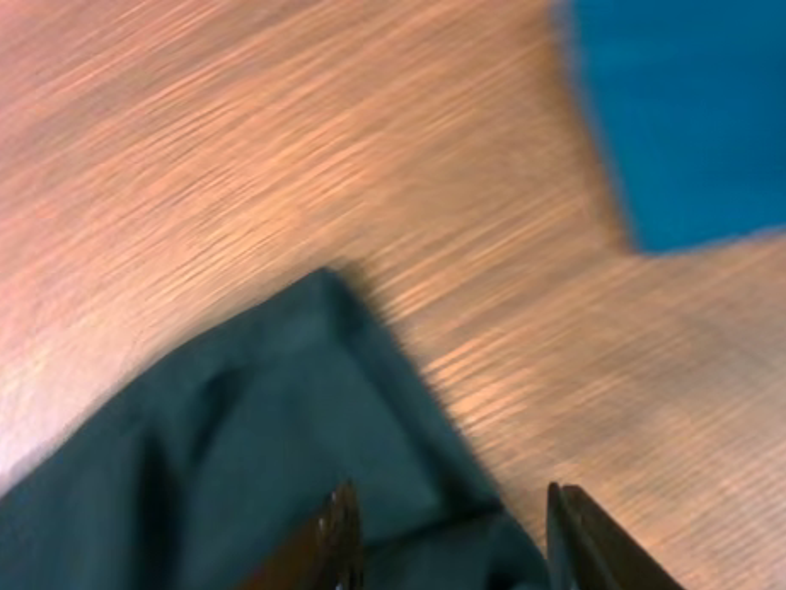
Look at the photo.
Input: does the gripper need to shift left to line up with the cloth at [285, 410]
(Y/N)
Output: Y.
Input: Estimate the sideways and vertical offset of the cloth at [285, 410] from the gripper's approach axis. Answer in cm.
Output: It's 5.3 cm left and 2.3 cm down.
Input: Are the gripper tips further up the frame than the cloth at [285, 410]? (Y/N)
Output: N.
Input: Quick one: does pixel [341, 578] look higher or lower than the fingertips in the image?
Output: In the image, pixel [341, 578] appears lower than the fingertips.
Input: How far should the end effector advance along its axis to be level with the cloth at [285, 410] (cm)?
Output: Around 6.0 cm forward.
